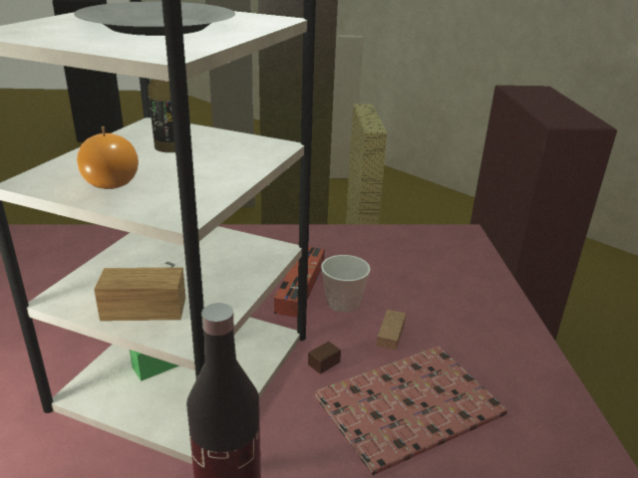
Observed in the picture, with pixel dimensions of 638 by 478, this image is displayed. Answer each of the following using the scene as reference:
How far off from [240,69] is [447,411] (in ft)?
7.66

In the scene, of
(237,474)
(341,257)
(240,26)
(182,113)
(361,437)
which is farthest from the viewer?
(341,257)

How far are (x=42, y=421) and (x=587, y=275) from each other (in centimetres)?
250.7

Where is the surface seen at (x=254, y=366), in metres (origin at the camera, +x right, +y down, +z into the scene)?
(-0.101, 0.200, 0.919)

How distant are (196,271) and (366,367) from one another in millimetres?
433

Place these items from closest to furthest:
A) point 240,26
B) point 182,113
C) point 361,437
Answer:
point 182,113 → point 240,26 → point 361,437

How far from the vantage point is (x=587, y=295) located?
257.9 centimetres

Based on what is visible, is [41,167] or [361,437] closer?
[41,167]

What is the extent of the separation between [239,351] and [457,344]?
0.37 m

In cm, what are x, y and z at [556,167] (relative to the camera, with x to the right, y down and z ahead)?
(68.7, -20.6, 169.7)

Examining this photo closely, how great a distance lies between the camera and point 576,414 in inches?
34.36

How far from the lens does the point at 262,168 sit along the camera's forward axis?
74.9 cm

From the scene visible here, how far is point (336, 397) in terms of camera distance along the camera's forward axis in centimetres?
87.3

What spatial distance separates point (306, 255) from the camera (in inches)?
36.13

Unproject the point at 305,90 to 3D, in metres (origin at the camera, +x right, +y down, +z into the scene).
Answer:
(-0.018, -0.200, 0.789)

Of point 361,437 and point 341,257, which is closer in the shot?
point 361,437

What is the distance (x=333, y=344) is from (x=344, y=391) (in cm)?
12.3

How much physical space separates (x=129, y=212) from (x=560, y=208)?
4.816ft

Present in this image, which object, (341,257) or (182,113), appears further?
(341,257)

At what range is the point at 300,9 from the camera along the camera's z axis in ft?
7.85

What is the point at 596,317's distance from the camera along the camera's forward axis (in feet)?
8.00

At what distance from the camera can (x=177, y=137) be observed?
0.53 m

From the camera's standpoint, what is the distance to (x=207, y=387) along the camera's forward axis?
1.923ft
